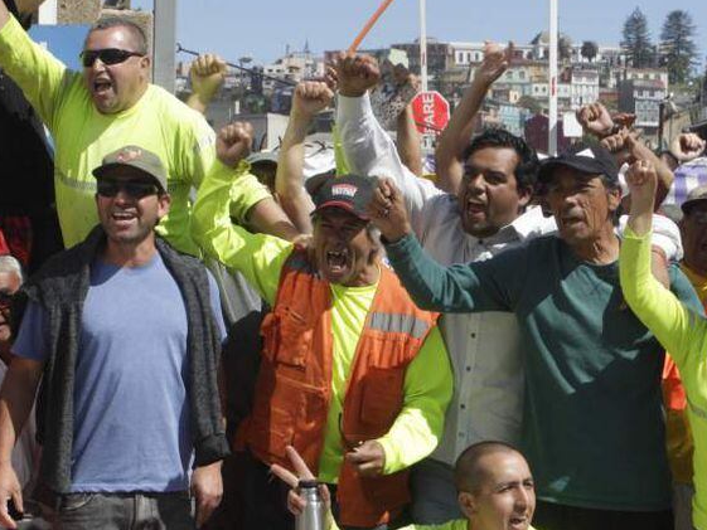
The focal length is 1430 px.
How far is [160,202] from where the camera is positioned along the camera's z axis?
490 centimetres

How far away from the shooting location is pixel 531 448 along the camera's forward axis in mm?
4852

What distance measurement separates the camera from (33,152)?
5.76 meters

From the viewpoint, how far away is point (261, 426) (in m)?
5.11

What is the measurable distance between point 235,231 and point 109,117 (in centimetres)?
64

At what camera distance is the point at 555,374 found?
4.76 metres

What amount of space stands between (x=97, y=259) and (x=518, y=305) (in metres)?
1.44

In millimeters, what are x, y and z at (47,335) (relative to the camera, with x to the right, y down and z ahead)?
(-998, 230, 4703)

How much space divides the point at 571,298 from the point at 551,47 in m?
10.6

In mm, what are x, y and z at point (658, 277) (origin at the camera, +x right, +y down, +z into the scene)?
(1031, 43, 4787)

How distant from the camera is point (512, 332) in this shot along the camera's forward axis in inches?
197

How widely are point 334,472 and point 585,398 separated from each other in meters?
0.93

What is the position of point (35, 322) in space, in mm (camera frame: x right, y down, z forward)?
(-1045, 190, 4746)

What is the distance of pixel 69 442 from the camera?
4678 mm

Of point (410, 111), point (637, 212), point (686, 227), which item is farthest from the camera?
point (410, 111)

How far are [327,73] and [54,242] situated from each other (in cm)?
130

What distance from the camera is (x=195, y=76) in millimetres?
5833

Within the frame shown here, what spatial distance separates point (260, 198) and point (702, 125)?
4360 centimetres

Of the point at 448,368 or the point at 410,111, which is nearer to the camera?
the point at 448,368

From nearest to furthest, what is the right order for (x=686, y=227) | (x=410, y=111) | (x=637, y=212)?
(x=637, y=212) → (x=686, y=227) → (x=410, y=111)

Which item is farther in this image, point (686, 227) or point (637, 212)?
point (686, 227)

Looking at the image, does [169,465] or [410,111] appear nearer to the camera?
[169,465]

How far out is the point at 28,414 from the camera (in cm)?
487
